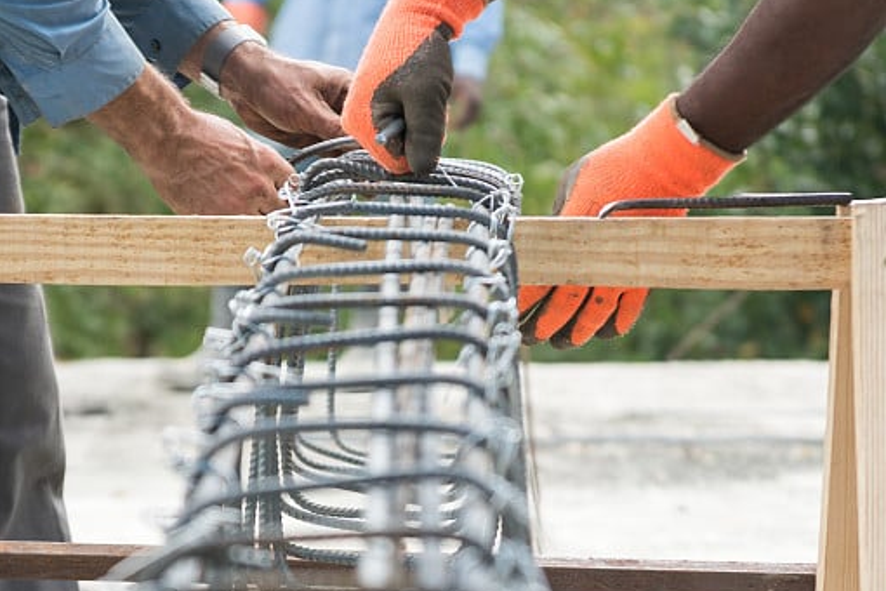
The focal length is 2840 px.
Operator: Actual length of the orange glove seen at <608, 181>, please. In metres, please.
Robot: 0.25
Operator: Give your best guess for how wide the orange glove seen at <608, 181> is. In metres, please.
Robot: 0.11
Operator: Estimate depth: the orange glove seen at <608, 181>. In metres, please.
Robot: 2.64
